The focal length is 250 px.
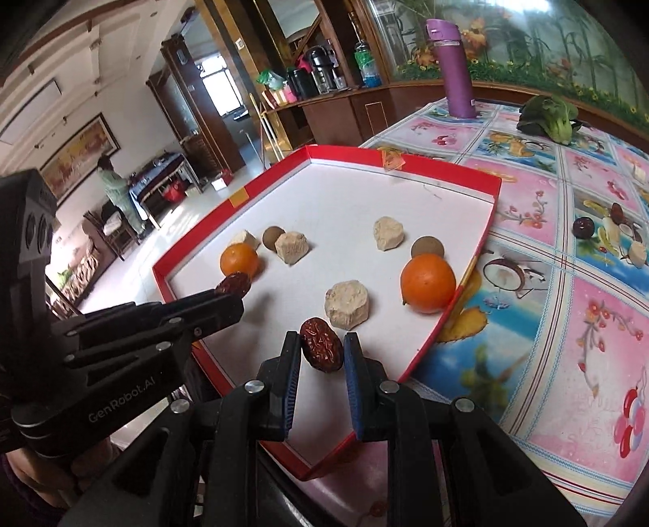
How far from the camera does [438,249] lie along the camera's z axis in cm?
15.1

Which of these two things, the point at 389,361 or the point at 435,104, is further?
the point at 435,104

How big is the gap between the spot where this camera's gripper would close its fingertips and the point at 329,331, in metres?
0.013

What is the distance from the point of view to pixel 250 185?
289mm

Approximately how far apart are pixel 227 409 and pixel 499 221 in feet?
0.759

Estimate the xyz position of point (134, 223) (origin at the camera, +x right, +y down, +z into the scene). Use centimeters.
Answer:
(-267.0, -71.9, 279.5)

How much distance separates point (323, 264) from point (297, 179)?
0.555 ft

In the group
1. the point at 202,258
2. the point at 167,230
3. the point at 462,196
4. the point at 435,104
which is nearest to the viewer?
the point at 462,196

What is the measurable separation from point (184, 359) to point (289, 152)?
2.124 metres

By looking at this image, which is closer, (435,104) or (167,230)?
(435,104)

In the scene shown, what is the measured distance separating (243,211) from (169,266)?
0.369 ft

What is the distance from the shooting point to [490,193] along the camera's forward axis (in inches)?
7.25

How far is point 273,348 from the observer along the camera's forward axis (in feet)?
0.510

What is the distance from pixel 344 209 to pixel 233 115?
4871 millimetres

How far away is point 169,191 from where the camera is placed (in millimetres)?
3275

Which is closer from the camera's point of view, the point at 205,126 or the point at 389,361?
the point at 389,361

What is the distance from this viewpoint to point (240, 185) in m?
2.771

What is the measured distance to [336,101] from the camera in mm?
1226

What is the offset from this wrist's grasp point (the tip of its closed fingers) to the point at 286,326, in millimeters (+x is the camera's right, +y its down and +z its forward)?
(-25, -2, 35)

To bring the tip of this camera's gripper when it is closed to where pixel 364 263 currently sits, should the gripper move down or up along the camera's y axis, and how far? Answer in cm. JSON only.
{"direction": "up", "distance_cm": 4.4}

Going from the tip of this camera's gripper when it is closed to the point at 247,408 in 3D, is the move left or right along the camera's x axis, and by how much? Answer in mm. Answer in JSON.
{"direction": "left", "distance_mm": 24}

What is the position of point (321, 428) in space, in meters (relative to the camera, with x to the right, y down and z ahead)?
(0.000, 0.082, 0.114)

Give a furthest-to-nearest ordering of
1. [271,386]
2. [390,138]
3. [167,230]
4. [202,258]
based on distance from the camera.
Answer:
1. [167,230]
2. [390,138]
3. [202,258]
4. [271,386]

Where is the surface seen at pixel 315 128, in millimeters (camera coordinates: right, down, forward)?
(-42, -1006, 1516)

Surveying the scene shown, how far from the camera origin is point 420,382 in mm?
118

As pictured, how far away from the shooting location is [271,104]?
5.229ft

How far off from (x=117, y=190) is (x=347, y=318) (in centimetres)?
381.6
